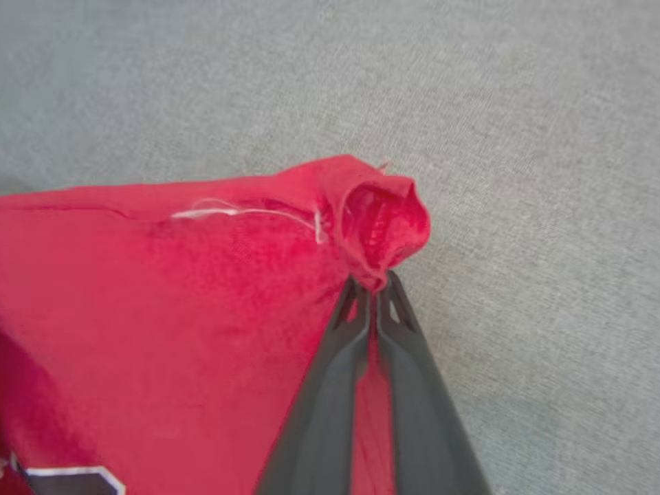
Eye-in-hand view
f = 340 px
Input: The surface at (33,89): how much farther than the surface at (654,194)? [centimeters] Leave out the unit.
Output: 9.8
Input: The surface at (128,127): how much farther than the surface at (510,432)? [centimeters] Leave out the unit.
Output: 7.1
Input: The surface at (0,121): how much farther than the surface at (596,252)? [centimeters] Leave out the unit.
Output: 10.1
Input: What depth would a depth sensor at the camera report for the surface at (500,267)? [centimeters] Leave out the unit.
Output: 16.4
